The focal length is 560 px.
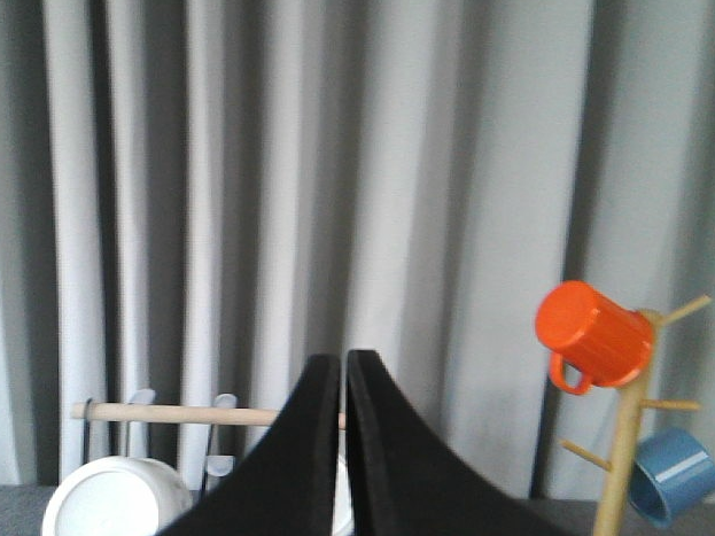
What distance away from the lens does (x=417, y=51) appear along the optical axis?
1.810 feet

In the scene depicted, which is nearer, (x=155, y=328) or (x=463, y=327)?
(x=155, y=328)

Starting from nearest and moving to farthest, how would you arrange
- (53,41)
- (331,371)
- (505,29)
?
(331,371), (53,41), (505,29)

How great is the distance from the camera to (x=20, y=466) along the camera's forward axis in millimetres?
619

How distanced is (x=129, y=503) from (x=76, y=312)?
24.5cm

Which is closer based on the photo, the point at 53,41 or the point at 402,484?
the point at 402,484

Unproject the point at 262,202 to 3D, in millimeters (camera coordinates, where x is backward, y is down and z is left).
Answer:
(-589, -68, 100)

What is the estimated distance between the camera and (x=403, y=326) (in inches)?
24.05

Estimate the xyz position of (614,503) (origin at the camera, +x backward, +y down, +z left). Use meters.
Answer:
(-0.543, 0.219, -0.240)

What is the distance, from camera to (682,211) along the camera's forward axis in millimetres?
632

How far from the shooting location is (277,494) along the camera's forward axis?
0.068 metres

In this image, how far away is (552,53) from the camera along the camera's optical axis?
0.579m

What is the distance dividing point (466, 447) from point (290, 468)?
66.3cm

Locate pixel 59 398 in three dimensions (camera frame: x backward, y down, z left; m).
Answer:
(-0.647, 0.147, 0.336)

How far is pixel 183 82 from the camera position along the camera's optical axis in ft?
1.856

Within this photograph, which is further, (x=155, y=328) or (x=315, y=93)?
(x=155, y=328)

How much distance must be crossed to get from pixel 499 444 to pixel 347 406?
638 mm

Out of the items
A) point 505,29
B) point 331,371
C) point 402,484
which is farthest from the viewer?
point 505,29

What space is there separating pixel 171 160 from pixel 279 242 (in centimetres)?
14.0

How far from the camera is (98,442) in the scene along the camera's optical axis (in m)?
0.621

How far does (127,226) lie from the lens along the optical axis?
1.835ft

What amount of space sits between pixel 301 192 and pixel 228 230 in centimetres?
8.9

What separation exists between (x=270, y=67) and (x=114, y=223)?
22.3cm
